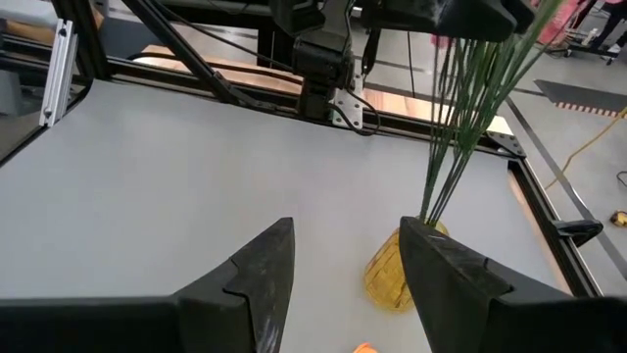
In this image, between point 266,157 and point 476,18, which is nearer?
point 476,18

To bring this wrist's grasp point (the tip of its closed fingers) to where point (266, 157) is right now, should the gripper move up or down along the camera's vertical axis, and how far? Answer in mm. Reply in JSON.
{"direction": "up", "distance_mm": 49}

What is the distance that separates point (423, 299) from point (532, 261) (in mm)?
428

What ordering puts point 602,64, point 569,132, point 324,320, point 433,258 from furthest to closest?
1. point 602,64
2. point 569,132
3. point 324,320
4. point 433,258

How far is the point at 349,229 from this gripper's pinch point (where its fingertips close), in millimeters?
302

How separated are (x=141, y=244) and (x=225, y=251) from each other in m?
0.091

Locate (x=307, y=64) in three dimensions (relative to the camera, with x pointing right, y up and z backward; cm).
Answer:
(-1.5, 16.8, -46.9)

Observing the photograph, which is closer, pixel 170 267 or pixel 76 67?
pixel 170 267

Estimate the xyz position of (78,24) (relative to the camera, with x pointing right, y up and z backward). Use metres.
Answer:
(-0.335, 0.216, -0.441)

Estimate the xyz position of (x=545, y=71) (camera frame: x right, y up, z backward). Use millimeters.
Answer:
(2520, 1179, -3469)

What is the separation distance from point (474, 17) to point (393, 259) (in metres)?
0.216

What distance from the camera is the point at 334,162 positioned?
19.19 inches

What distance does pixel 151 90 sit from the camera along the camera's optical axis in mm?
532

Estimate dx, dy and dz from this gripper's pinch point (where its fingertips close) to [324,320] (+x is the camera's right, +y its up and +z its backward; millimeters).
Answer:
(-3, -127, -214)

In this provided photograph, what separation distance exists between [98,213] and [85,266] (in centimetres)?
6.7

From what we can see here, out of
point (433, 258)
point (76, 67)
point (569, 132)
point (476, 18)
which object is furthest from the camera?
point (569, 132)

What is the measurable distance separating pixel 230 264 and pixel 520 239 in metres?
0.484

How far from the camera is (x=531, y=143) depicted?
243.4 cm

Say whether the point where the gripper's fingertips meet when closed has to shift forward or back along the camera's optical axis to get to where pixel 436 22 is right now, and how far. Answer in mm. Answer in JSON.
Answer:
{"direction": "forward", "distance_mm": 70}

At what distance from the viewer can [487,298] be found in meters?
0.059

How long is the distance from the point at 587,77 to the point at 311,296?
457.7 cm

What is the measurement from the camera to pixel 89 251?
0.330m

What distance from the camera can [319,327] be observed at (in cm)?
31.8

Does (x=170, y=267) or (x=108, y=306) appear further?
(x=170, y=267)

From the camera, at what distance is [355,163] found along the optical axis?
49.3 centimetres

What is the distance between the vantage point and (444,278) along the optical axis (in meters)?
0.075

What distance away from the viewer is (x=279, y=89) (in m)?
0.591
